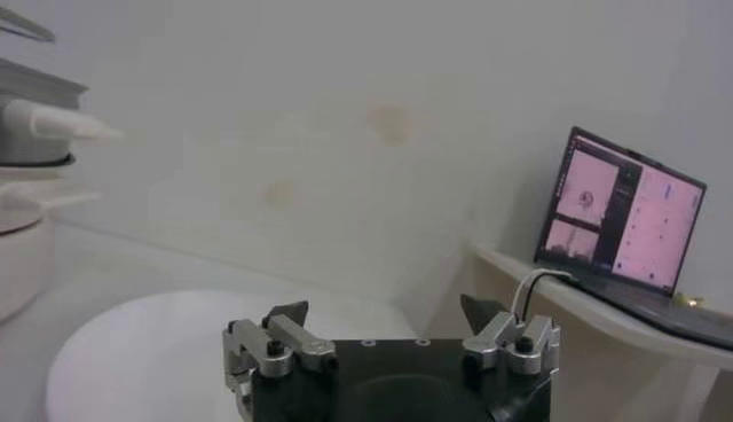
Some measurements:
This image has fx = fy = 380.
1. Please tell me the depth of the spot at (608, 217) as seen from the camera. [centimetres] A rough figure will do. Digits only.
71
2. Please tell me the depth of the laptop seen at (630, 218) as seen from the camera. [centimetres] A rough figure will do. Digits only.
72
3. Please tell me the depth of the spot at (657, 301) as seen from the camera. [centimetres] A rough figure will do. Digits only.
63
4. Please tell me the depth of the plate seen at (149, 344) as seen from the camera. [centimetres] A rough figure will do. Digits only.
35
5. Please tell me the depth of the spot at (448, 221) as seen from the camera. [centimetres] A rough figure will do. Digits only.
73
6. Please tell me the depth of the spot at (596, 212) as seen from the camera. [centimetres] A rough figure will do. Digits only.
70
7. depth from camera for the spot at (156, 406)
[centimetres] A rough figure will do. Digits only.
29
8. How far does the camera sit from the spot at (660, 76) (centimetres)? A rough figure will do. Digits only.
76
